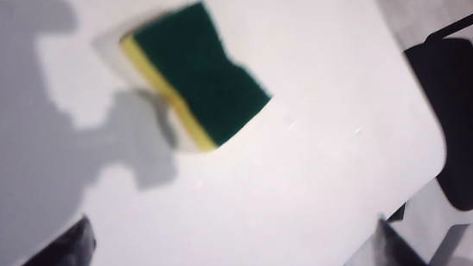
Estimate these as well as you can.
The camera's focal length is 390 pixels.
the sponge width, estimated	6.0 cm
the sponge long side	10.3 cm
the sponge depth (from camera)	29.5 cm
